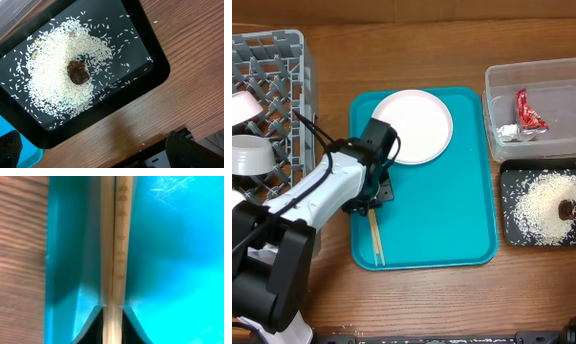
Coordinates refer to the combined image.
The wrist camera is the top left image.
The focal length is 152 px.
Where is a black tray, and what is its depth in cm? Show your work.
Location: (141, 42)
Edge pixels: (37, 15), (99, 119)
Size in the image = sqrt((99 - 37)^2 + (119 - 15)^2) = 121 px
True size: about 19.5 cm
Depth = focal length * true size / size in the image = 152 * 19.5 / 121 = 24.5 cm
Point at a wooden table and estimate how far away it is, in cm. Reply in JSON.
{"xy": [206, 93], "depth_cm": 31.0}
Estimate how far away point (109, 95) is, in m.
0.292
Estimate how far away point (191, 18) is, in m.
0.251
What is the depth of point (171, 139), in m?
0.089
